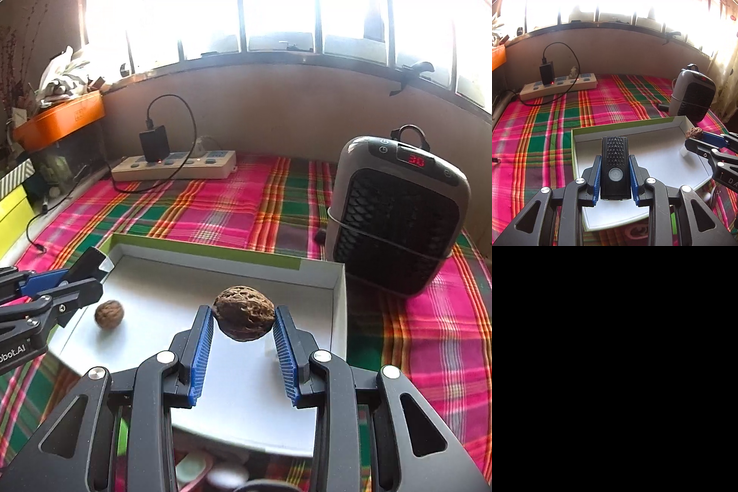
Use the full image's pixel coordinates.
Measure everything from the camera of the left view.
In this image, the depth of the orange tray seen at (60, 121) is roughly 32.2 cm.
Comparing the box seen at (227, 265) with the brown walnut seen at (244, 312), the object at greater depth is the box.
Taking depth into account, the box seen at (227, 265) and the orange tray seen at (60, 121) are 48.0 cm apart.
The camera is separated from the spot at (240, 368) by 15.8 cm.
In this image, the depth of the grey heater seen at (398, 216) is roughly 14.6 cm.
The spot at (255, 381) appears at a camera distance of 15.0 cm.
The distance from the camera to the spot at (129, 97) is 42.5 cm.
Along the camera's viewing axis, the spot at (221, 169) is 37.1 cm out.
